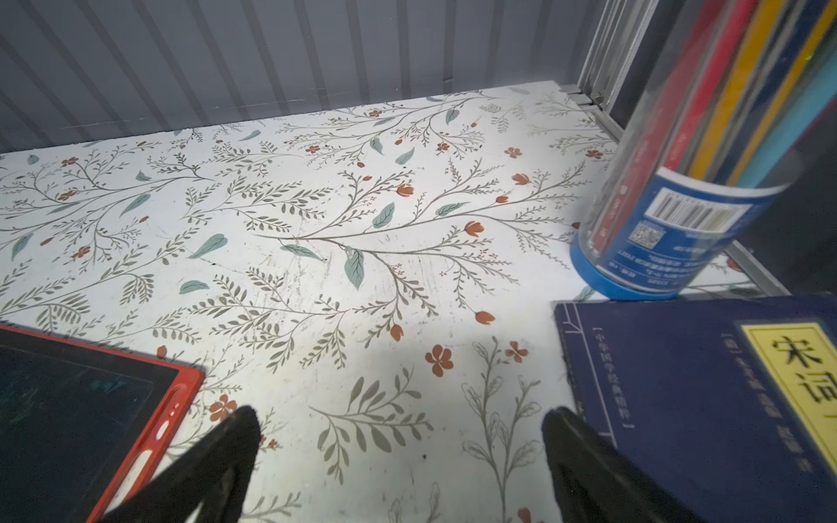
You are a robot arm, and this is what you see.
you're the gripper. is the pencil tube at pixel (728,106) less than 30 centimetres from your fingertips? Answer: Yes
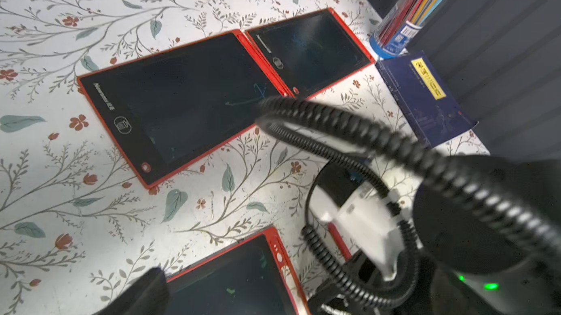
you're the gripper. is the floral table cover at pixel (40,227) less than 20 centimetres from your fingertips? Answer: No
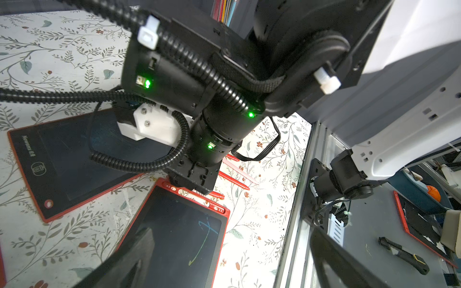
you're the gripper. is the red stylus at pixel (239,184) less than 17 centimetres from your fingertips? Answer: No
